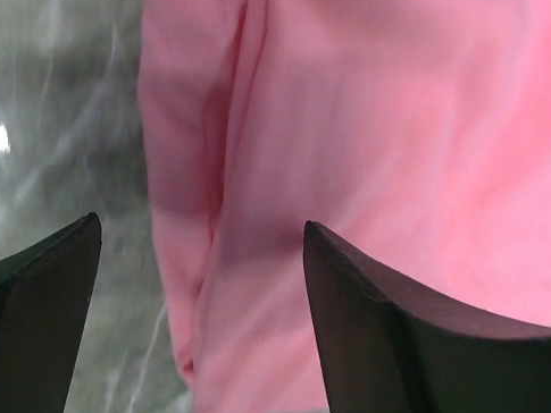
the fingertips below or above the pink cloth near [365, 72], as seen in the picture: below
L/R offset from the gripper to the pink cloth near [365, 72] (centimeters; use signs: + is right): +5.3
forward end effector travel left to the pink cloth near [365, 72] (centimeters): 3.6
